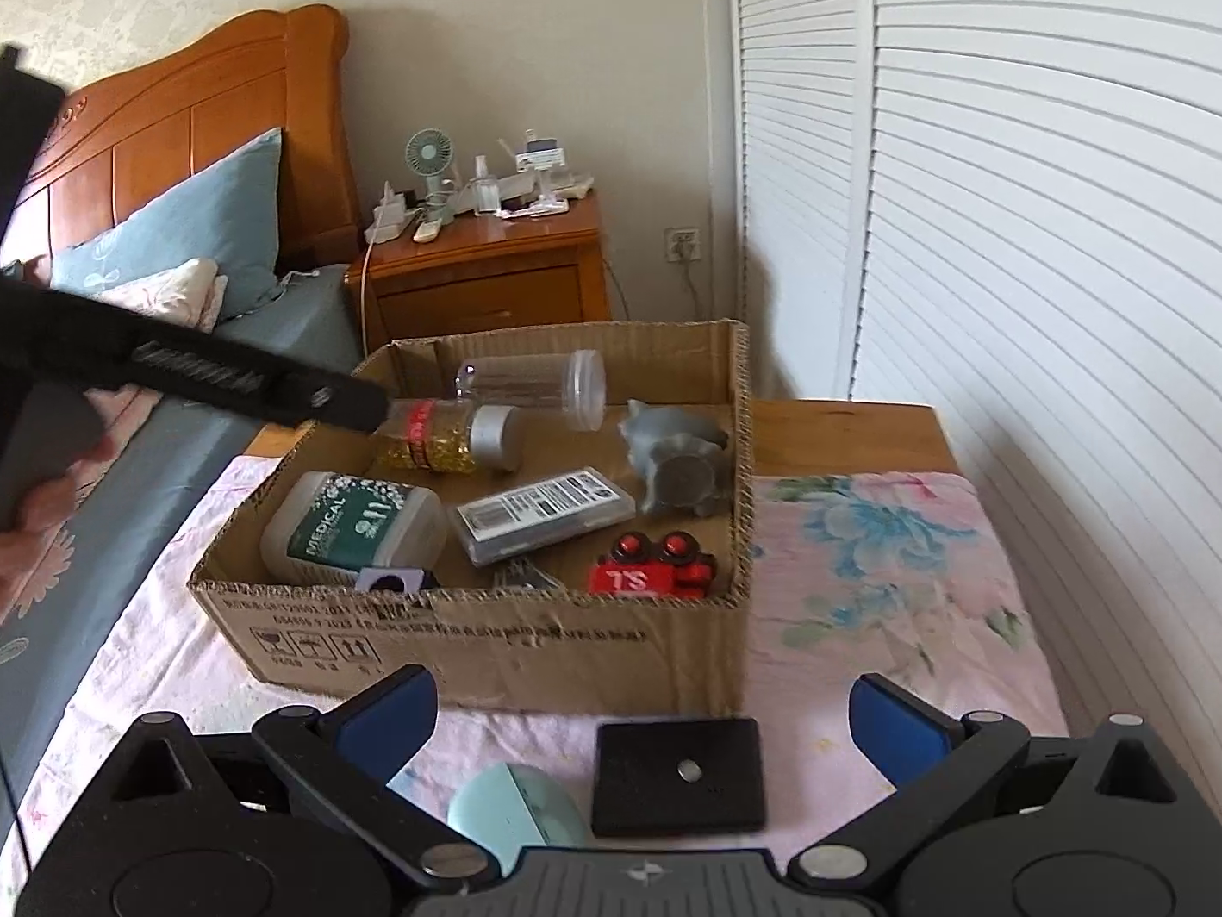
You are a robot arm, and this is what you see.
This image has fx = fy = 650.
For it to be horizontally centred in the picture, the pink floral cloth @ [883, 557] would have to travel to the left.
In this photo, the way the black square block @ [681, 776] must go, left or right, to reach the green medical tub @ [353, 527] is left.
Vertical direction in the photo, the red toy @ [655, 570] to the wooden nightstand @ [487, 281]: up.
